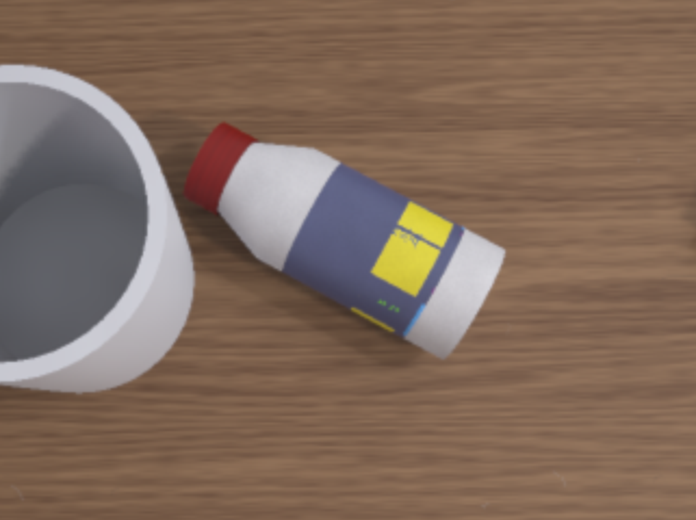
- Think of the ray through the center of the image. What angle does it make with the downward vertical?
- About 12 degrees
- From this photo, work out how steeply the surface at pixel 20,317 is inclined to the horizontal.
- About 0 degrees
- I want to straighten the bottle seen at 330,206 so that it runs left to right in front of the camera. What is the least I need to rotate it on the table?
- About 28 degrees
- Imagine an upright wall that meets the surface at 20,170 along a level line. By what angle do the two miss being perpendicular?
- About 89 degrees
